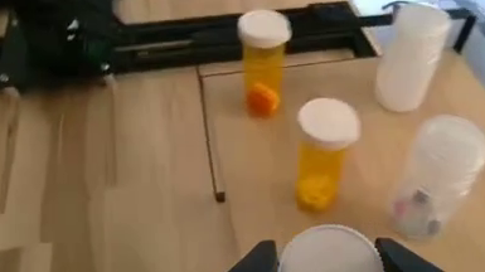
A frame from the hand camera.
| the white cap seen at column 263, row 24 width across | 3 cm |
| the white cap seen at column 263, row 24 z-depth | 22 cm |
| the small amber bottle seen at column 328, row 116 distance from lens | 18 cm |
